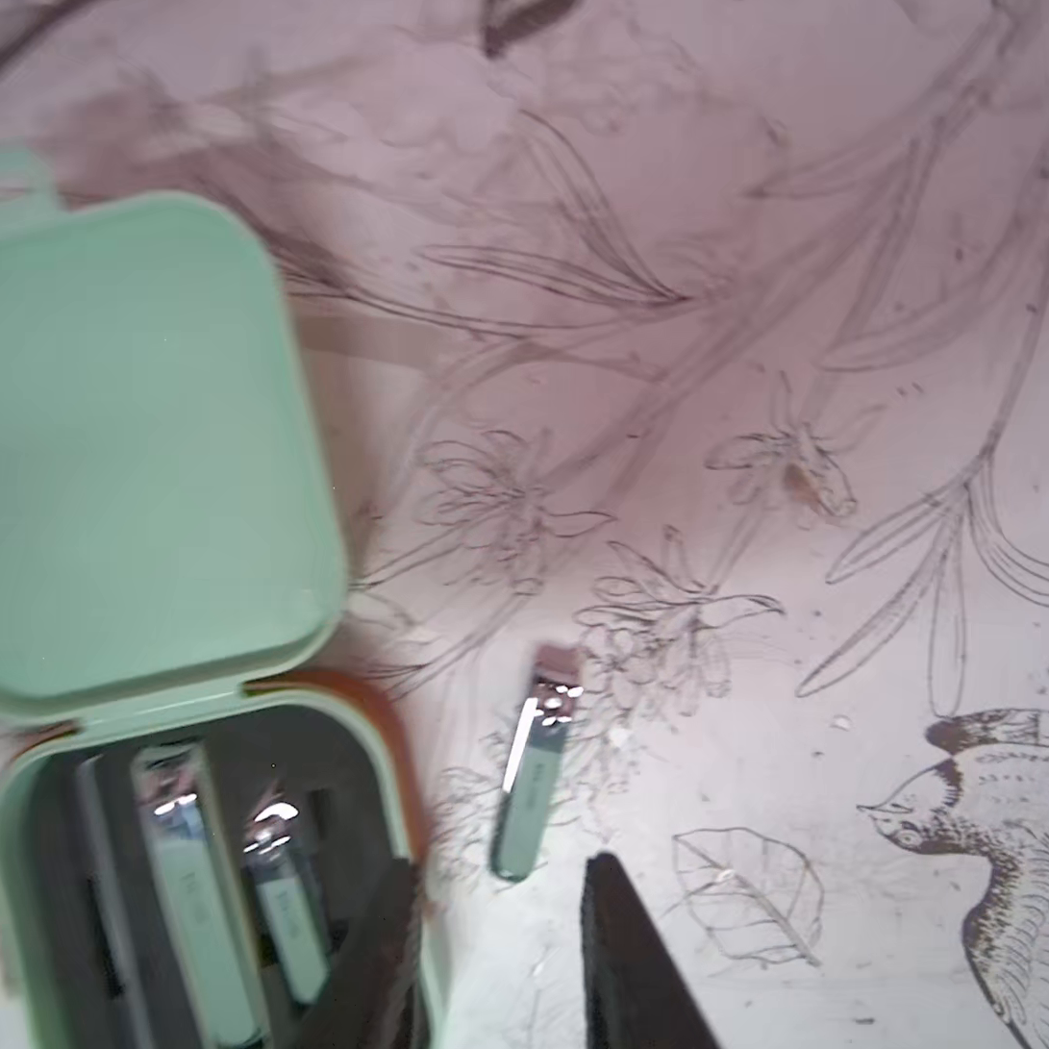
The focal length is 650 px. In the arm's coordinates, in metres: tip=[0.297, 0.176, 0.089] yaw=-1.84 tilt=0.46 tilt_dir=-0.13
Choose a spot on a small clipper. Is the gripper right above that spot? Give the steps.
Small clipper: at (546, 713)
Spot straight below the gripper: (526, 722)
Gap right in the picture ≈ 0.005 m
Gap up in the picture ≈ 0.002 m
Picture right, in the arm's axes = (cos(yaw), sin(yaw)) = (cos(-1.84), sin(-1.84)) = (-0.266, -0.964)
Picture up, in the arm's axes = (-sin(yaw), cos(yaw)) = (0.964, -0.266)
Move = gap right × picture right + gap up × picture up = 0.005 × (-0.266, -0.964) + 0.002 × (0.964, -0.266) = (0.001, -0.005) m
New position = tip + move = (0.297, 0.176) + (0.001, -0.005) = (0.298, 0.171) m
Distance to move = √(0.001² + (-0.005)²) = 0.005 m
Lined up (within 0.02 m)? 0.005 < 0.02, so yes
